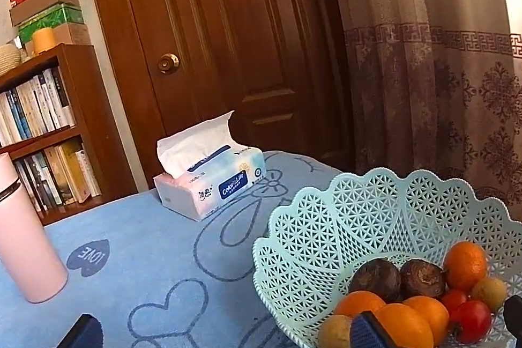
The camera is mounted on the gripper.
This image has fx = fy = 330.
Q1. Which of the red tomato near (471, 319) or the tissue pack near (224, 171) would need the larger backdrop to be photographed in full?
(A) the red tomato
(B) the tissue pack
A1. (B)

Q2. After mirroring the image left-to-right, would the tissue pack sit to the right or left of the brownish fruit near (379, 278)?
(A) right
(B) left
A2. (A)

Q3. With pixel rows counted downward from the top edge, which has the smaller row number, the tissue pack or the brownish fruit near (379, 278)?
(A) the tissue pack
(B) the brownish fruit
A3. (A)

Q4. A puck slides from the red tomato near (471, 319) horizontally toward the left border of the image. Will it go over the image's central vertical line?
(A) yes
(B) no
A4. (A)

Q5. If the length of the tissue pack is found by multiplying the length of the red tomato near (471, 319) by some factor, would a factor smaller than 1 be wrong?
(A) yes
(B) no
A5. (A)

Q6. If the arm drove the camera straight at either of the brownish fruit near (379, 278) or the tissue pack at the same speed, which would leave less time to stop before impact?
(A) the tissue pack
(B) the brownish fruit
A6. (B)

